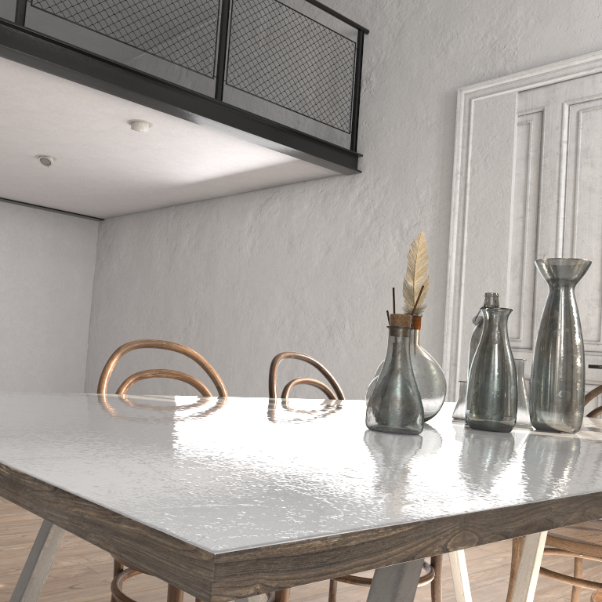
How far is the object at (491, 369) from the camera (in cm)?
145.9
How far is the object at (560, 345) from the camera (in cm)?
156.5
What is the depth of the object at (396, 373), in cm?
125.7
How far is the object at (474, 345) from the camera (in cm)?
158.8
